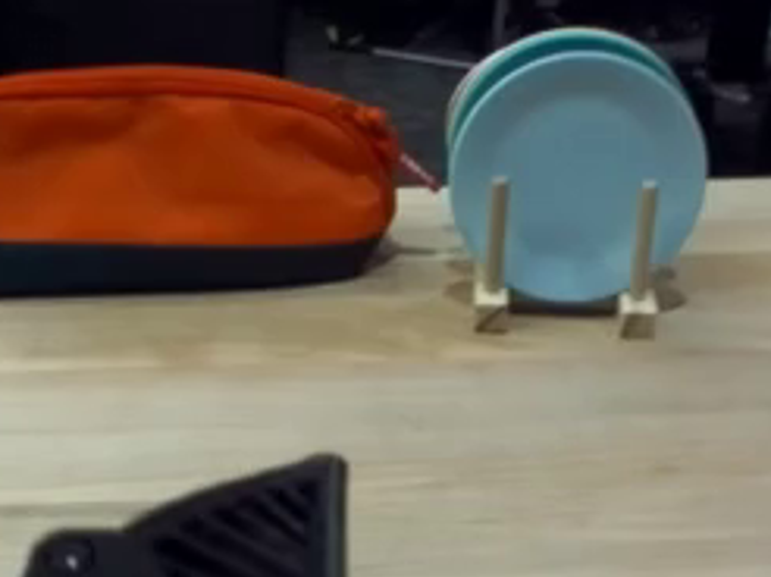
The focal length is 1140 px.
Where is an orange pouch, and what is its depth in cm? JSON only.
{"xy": [114, 177], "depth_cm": 55.4}
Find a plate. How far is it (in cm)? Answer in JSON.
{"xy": [581, 127], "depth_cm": 50.7}
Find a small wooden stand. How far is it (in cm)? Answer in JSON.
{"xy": [490, 277], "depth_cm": 53.3}
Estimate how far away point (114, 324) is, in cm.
55.4
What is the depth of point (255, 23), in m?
1.439
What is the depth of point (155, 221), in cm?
55.9
